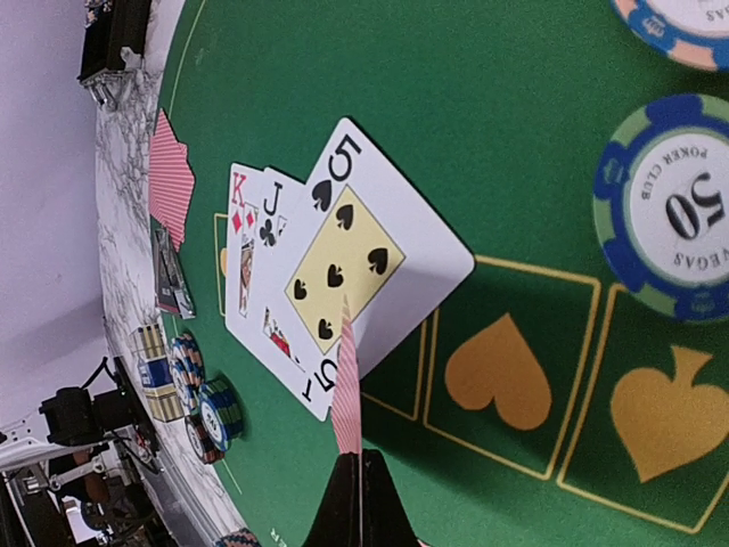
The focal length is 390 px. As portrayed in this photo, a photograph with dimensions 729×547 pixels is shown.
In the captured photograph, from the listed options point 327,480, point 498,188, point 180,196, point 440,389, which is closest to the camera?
point 498,188

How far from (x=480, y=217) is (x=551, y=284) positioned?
0.024 meters

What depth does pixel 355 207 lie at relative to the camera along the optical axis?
121 millimetres

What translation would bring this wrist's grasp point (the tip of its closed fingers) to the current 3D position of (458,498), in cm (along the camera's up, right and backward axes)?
(-2.1, 3.2, -1.5)

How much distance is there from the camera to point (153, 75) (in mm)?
265

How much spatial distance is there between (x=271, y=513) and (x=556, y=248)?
0.233m

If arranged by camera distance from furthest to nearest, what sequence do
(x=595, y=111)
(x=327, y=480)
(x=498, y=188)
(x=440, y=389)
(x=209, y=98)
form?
(x=209, y=98)
(x=327, y=480)
(x=440, y=389)
(x=498, y=188)
(x=595, y=111)

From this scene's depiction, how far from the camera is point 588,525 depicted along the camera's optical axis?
0.253 ft

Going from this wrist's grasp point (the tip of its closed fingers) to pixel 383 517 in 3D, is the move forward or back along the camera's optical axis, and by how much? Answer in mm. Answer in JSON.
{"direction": "back", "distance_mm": 29}

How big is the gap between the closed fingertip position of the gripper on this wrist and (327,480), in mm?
80

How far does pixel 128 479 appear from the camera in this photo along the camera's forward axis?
1.176 m

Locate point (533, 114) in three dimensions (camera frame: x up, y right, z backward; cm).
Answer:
(3.5, 4.0, -7.7)

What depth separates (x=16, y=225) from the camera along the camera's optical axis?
49.0 cm

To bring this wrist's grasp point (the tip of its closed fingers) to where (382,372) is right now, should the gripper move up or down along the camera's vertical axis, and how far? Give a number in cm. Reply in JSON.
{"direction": "up", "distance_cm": 1.9}

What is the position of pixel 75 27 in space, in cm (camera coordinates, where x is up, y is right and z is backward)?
(38.6, -44.5, -43.0)

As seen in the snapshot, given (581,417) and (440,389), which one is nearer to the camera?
(581,417)

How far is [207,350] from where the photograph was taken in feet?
0.766

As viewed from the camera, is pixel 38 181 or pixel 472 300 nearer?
pixel 472 300

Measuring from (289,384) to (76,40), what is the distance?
2.134 ft

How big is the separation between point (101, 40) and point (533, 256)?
21.75 inches

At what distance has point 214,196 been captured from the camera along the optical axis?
193mm

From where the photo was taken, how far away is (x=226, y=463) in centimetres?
25.7

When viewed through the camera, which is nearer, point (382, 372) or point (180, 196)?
point (382, 372)

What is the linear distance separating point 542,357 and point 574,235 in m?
0.030

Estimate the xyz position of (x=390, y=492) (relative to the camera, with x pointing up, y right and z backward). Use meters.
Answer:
(-0.046, 0.007, -0.073)

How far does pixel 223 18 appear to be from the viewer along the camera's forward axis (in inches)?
6.59

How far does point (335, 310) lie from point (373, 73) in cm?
7.9
